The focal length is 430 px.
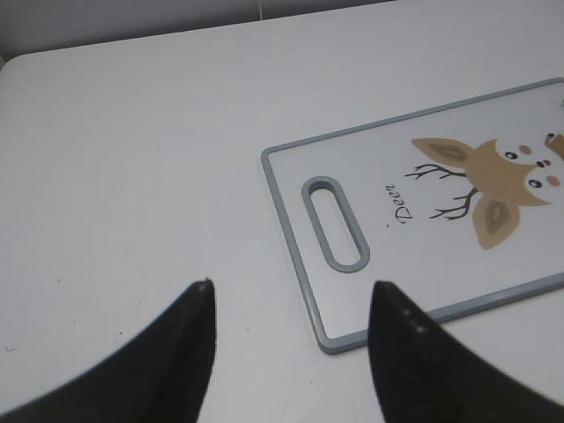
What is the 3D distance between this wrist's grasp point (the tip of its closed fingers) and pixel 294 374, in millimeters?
229

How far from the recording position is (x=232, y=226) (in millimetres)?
419

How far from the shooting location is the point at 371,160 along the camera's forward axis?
45.4 centimetres

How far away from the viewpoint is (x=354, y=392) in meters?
0.315

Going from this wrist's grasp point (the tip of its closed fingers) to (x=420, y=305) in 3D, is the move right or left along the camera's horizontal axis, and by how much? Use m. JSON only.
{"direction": "right", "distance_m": 0.108}

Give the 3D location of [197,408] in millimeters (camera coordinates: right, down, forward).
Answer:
(-21, 50, 104)

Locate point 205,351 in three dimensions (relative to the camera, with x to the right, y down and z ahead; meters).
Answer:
(-0.020, 0.038, 0.109)

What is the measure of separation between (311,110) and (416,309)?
0.439 meters

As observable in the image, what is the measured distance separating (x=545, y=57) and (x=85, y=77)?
0.602 m

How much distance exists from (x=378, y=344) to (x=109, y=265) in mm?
351

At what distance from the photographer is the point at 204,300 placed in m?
0.107

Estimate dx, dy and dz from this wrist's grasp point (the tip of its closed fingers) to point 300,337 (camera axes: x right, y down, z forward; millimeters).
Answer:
(11, 77, 224)

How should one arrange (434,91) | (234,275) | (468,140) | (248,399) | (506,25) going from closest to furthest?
(248,399) → (234,275) → (468,140) → (434,91) → (506,25)

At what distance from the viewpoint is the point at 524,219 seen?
39.2 cm

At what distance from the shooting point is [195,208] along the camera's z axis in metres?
0.437

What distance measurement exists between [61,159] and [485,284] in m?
0.460

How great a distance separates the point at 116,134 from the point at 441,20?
18.29 inches

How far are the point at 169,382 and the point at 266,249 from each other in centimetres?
31.5

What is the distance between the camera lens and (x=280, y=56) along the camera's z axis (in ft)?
1.946

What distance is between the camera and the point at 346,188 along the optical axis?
1.421 ft

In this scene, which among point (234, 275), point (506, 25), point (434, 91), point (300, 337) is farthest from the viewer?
point (506, 25)

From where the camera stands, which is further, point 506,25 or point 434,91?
point 506,25

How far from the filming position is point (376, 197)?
0.422 metres

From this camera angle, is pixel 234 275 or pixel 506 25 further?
pixel 506 25

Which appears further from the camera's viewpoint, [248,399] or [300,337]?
[300,337]

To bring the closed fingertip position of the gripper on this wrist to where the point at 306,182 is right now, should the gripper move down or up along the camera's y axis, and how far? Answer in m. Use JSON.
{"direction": "up", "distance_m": 0.049}

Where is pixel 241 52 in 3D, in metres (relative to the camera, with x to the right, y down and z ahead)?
(-0.061, -0.206, 0.610)
